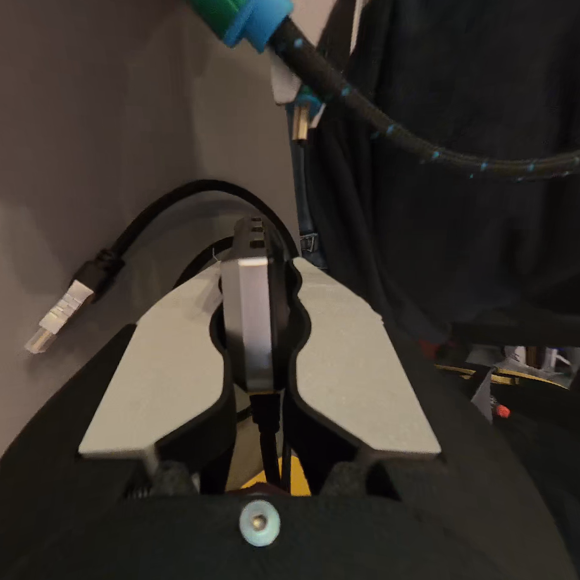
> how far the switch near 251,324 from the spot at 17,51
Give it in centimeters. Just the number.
17.0
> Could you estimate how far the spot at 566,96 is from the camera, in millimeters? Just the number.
247
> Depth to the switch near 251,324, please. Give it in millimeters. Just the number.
86
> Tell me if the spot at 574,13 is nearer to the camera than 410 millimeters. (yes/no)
yes
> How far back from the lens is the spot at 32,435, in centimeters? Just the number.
6.1
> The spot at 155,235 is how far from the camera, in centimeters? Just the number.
19.5
